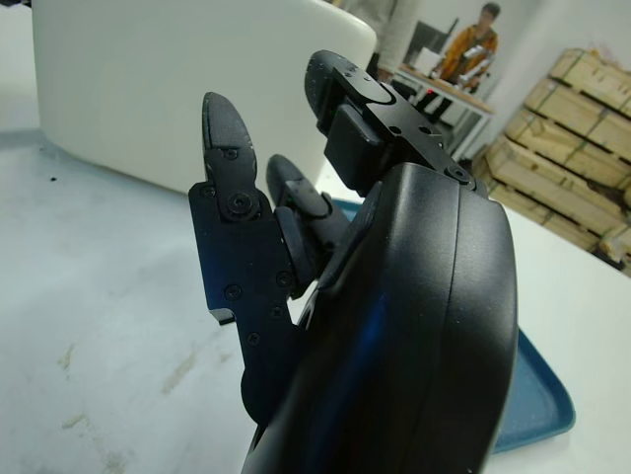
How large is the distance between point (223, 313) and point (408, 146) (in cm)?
7.0

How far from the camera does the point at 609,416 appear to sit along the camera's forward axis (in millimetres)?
237

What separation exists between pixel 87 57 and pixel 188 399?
219mm

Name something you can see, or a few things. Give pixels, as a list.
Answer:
- person (470, 43)

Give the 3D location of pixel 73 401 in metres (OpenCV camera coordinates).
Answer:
(-0.105, 0.077, 0.131)

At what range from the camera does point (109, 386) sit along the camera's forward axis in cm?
14.1

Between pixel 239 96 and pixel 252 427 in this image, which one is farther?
pixel 239 96

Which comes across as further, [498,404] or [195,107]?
[195,107]

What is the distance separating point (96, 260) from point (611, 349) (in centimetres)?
50.4

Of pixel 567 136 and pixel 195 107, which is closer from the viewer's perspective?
pixel 195 107

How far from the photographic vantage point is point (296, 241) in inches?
3.28

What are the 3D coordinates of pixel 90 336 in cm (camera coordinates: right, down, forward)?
(-11.3, 5.5, 15.4)

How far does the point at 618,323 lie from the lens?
0.37 metres

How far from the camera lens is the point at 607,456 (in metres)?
0.20

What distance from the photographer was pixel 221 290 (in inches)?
2.83

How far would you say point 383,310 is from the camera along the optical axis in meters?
0.05

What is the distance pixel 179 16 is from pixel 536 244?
55.3cm

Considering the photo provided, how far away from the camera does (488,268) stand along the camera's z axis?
0.06 metres
